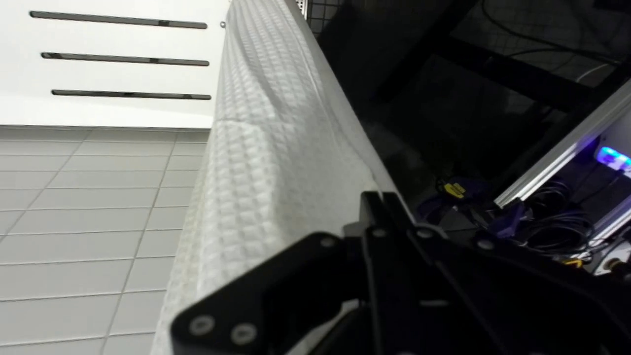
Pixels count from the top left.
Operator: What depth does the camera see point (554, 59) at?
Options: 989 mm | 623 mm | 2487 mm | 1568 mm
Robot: 1568 mm
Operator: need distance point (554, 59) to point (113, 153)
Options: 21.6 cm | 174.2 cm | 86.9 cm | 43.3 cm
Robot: 174.2 cm
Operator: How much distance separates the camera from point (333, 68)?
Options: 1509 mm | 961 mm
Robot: 1509 mm
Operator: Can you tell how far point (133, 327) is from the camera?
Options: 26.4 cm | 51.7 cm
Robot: 51.7 cm
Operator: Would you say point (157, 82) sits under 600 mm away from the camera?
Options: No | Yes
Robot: No
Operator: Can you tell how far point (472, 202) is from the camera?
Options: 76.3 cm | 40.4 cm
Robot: 76.3 cm
